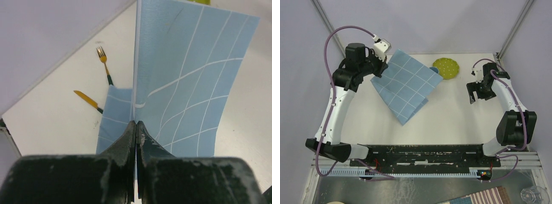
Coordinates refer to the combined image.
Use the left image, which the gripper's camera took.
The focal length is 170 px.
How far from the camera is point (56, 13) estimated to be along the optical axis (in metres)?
0.466

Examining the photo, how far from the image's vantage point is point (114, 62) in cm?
57.4

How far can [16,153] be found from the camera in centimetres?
58.8

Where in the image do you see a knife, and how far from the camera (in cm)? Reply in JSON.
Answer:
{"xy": [87, 100], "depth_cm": 55.7}

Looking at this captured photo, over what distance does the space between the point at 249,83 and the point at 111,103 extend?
1.378 feet

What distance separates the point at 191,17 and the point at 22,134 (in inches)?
25.12

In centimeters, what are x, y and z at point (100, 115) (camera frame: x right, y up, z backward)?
(-12.3, -4.4, -53.7)

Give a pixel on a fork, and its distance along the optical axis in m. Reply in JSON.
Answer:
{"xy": [103, 59], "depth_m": 0.584}

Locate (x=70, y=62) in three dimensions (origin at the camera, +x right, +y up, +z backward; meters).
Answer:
(-0.250, 0.143, -0.605)

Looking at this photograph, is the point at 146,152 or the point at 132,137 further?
the point at 132,137

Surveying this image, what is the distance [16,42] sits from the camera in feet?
1.487

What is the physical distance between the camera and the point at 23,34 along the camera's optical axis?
0.449m

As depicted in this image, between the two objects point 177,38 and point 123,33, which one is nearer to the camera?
point 177,38

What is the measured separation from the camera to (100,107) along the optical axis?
0.543 meters

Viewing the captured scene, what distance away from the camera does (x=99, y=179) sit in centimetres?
3.1

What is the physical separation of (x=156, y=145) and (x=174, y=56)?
0.122 metres

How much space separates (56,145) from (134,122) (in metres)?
0.498

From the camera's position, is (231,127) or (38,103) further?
(38,103)

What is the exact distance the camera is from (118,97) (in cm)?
54.1
